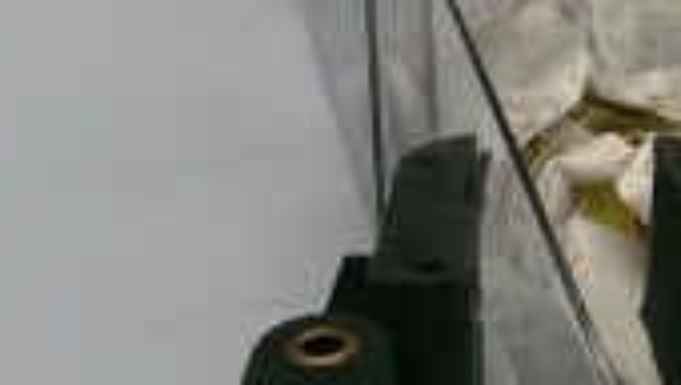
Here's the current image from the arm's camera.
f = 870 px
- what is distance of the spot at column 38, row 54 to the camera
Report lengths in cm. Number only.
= 30.9
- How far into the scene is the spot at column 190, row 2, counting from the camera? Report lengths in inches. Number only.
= 12.9
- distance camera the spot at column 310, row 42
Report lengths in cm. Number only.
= 30.5
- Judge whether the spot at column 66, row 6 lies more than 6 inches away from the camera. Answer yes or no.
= Yes.
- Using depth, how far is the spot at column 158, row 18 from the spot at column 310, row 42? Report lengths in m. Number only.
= 0.057
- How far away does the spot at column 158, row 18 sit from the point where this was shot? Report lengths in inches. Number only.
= 12.6
